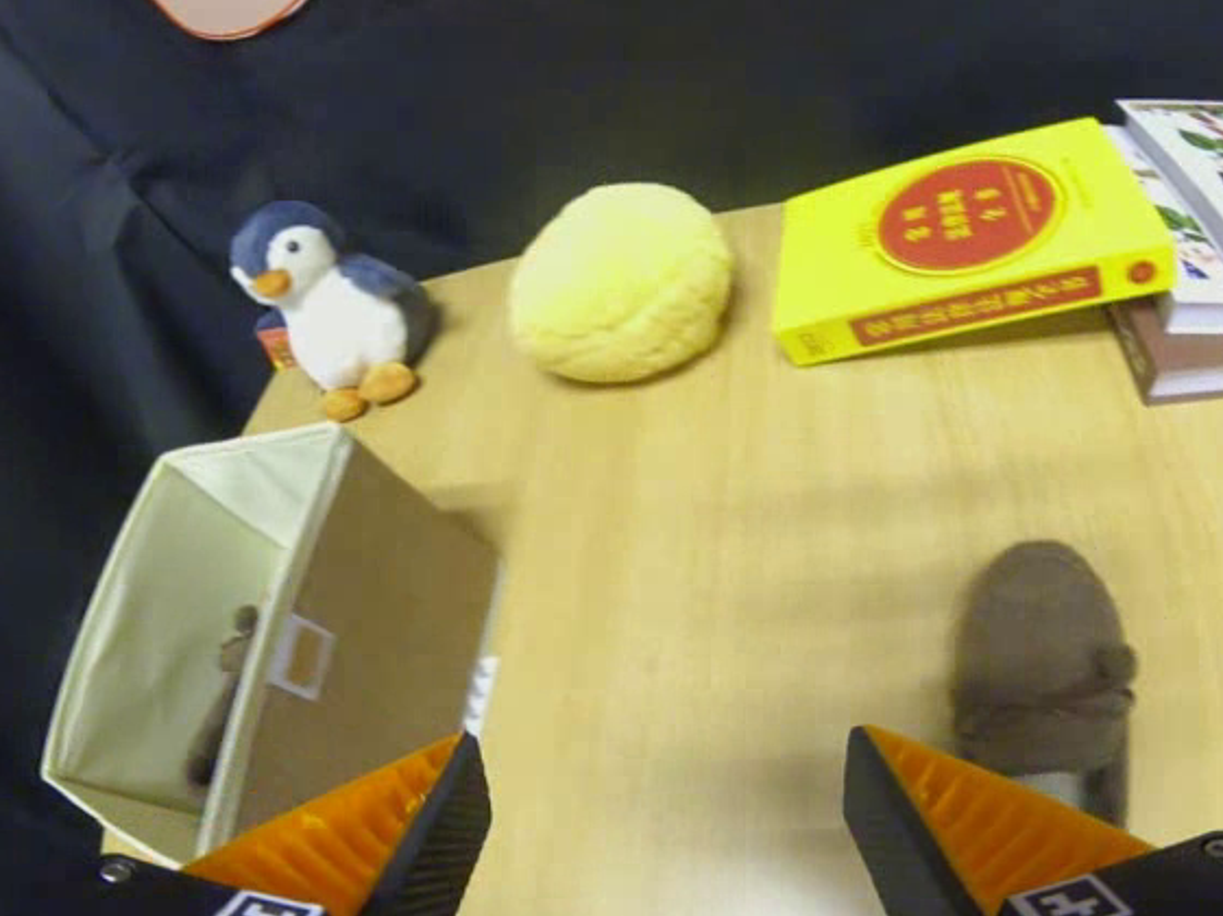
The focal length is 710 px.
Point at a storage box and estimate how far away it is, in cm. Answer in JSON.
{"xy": [393, 594], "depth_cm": 36.1}
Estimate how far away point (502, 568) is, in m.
0.47
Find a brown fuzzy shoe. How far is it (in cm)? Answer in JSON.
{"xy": [1043, 659], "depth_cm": 25.4}
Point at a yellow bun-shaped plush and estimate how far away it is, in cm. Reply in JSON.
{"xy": [615, 299], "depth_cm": 45.7}
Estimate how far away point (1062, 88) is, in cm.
47.8
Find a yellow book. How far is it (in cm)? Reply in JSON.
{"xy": [1003, 227], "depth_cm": 40.0}
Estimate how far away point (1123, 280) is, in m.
0.35
